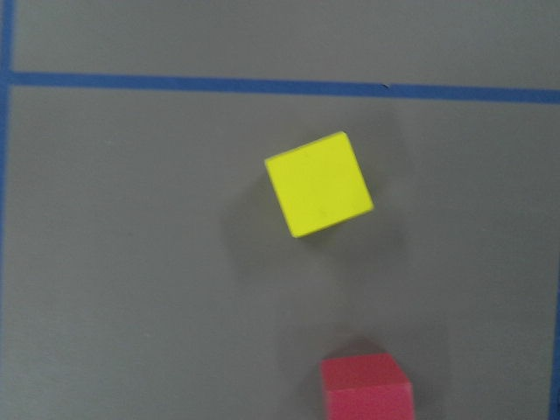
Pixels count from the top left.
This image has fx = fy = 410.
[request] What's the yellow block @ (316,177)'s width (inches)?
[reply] 2.0 in
